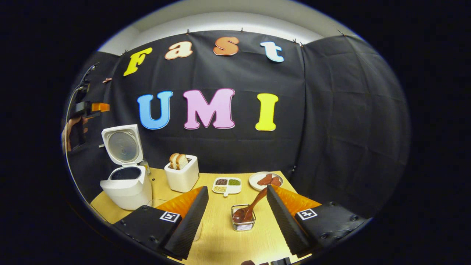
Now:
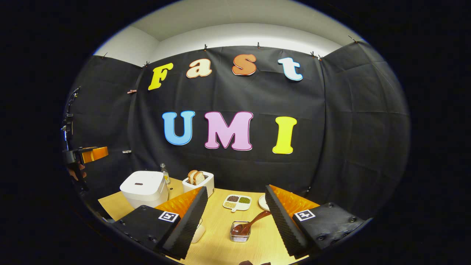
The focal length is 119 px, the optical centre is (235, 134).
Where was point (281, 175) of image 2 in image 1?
[265, 153]
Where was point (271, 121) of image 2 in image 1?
[253, 97]
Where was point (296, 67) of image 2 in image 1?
[277, 50]
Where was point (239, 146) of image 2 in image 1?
[221, 124]
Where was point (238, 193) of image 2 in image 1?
[225, 175]
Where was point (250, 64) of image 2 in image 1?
[232, 45]
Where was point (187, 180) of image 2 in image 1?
[170, 165]
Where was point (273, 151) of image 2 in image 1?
[256, 127]
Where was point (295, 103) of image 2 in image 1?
[276, 81]
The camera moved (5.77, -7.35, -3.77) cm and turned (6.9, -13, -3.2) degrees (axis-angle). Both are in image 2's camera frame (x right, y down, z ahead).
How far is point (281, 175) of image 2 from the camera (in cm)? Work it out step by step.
Match in image 1: (265, 153)
Lens distortion: too large to triangulate
Depth ≈ 82.4 cm
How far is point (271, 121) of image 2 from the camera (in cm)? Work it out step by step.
Match in image 1: (253, 97)
Lens distortion: too large to triangulate
Depth ≈ 80.1 cm
